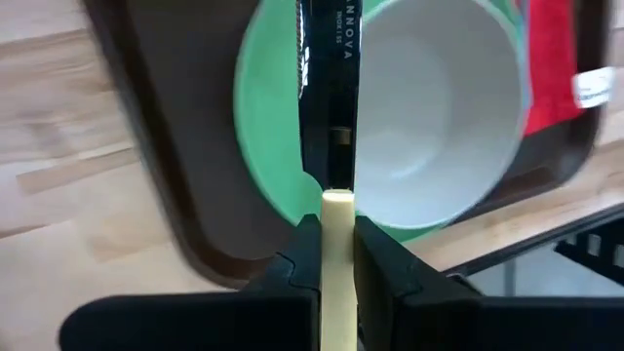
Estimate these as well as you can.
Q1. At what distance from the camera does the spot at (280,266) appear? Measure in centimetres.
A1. approx. 7.0 cm

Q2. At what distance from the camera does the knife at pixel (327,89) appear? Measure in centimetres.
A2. approx. 8.2 cm

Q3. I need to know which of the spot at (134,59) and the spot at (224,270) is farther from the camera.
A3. the spot at (224,270)

